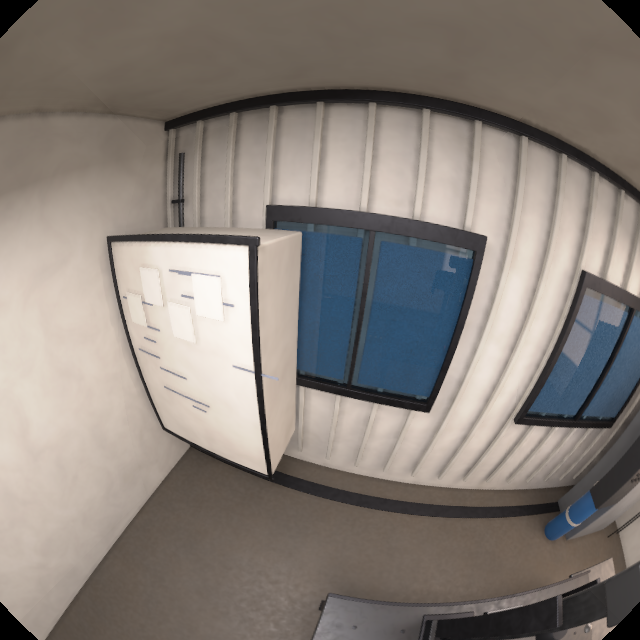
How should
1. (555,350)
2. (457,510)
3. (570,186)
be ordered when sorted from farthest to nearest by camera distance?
(457,510), (555,350), (570,186)

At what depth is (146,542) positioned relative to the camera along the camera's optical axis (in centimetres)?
135.6

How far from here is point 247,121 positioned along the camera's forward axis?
51.73 inches

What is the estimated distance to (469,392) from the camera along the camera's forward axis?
168.9 cm

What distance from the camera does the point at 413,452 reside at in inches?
82.89

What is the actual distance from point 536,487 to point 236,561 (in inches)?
138.42

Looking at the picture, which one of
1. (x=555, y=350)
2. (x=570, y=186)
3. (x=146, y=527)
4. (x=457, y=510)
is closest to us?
(x=570, y=186)

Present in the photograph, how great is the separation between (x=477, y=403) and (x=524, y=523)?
1.957m

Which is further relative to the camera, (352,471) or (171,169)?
(352,471)

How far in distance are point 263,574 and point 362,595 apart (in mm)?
863

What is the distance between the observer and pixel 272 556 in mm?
1559

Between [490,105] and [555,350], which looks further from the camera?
[555,350]

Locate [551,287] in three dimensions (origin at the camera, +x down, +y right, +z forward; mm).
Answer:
(-215, 1530, 1201)

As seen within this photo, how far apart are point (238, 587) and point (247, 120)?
357.8cm

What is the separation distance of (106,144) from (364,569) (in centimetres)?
381.6

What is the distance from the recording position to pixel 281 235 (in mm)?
1248

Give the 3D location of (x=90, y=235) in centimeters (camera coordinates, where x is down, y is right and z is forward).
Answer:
(-54.2, -147.2, 111.7)

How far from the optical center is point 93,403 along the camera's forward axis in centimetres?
129.0

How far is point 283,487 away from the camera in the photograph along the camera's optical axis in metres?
2.260

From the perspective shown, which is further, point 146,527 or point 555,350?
point 146,527

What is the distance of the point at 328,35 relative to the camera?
0.529 meters

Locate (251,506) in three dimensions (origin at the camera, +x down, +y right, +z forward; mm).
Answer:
(1841, -676, 2009)

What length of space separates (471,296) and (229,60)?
5.796 feet
